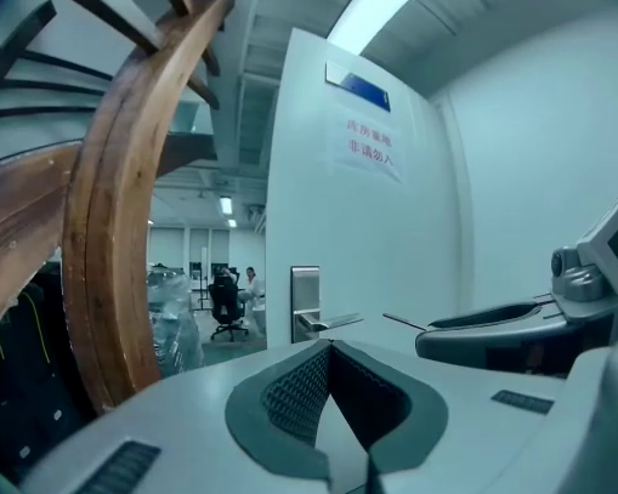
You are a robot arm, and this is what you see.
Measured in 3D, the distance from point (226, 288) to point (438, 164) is 11 feet.
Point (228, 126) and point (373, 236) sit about 6 feet from each other.
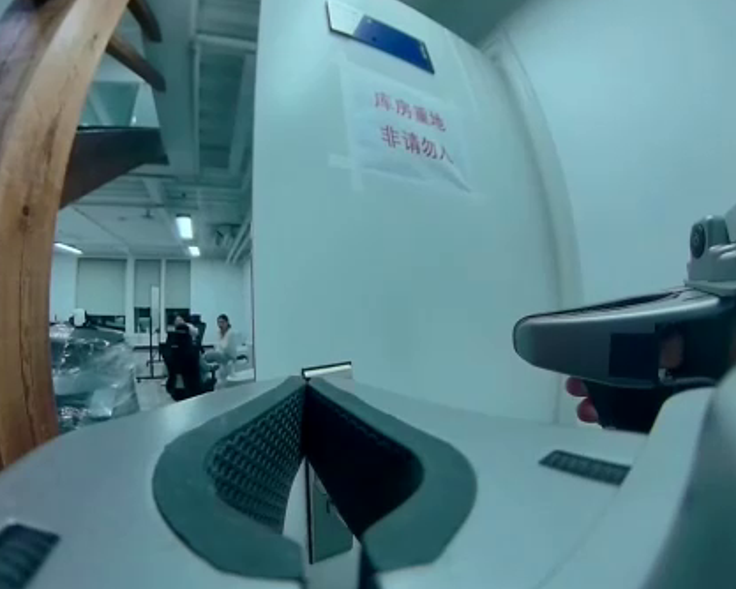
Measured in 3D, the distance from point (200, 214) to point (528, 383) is 10 feet.
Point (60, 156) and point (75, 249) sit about 12 feet from each other.
